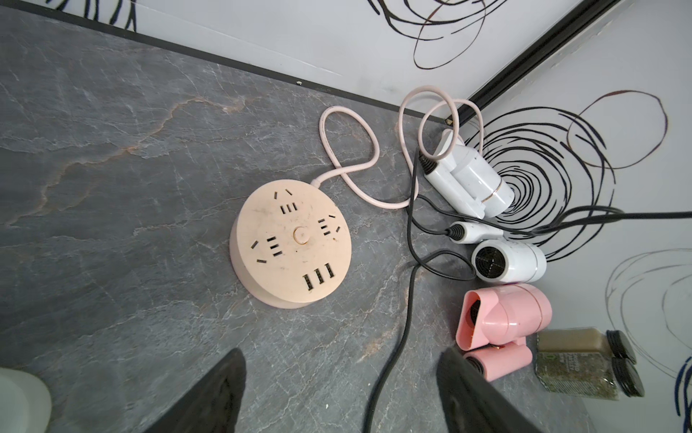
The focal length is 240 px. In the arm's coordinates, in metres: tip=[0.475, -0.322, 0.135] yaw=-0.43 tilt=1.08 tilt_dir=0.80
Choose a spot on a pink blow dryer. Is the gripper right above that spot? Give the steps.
Pink blow dryer: pixel (501, 315)
Going straight down, the gripper lands at: (257, 360)
Gap right in the image ≈ 0.270 m
Gap up in the image ≈ 0.046 m
Image right, in the arm's axes = (cos(yaw), sin(yaw)) = (cos(-0.43), sin(-0.43)) = (0.909, -0.417)
Image up, in the arm's axes = (-sin(yaw), cos(yaw)) = (0.417, 0.909)
Move = gap right · image right + gap up · image up = 0.270 · (0.909, -0.417) + 0.046 · (0.417, 0.909) = (0.265, -0.071) m
New position = tip + move = (0.475, -0.322) + (0.265, -0.071) = (0.740, -0.393) m
Distance to move = √(0.265² + (-0.071)²) = 0.274 m
Lined up (within 0.02 m)? 0.274 ≥ 0.02, so no
